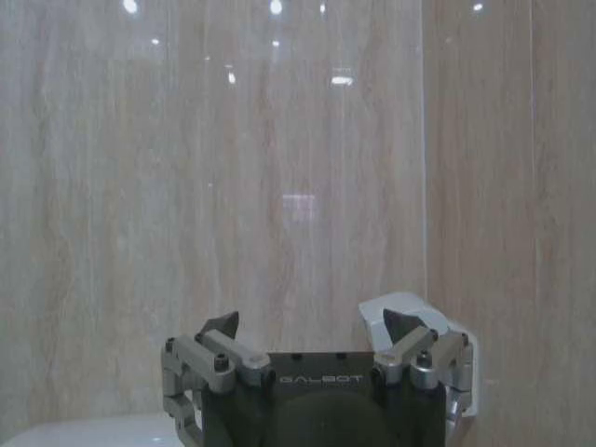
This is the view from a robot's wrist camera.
distance camera the spot at [210, 148]
I need it in centimetres. Answer in JSON.
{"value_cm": 53.0}
distance camera the spot at [155, 170]
I need it in centimetres. Answer in JSON.
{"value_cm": 52.5}
distance camera the spot at [473, 321]
I need it in centimetres. Answer in JSON.
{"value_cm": 44.1}
distance camera the spot at [206, 163]
I need it in centimetres. Answer in JSON.
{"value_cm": 52.9}
distance camera the spot at [448, 75]
I need it in centimetres. Answer in JSON.
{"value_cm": 49.5}
distance camera the spot at [480, 289]
I need it in centimetres. Answer in JSON.
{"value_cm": 42.7}
